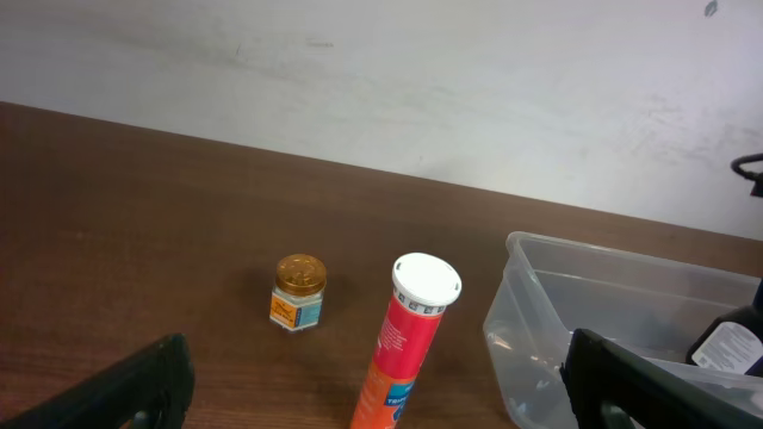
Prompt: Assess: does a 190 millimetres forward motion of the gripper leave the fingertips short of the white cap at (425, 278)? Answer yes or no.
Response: no

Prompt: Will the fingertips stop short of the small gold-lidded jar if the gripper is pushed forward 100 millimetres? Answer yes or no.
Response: yes

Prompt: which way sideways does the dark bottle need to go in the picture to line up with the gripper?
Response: left

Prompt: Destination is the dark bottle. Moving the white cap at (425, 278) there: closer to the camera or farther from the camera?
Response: farther

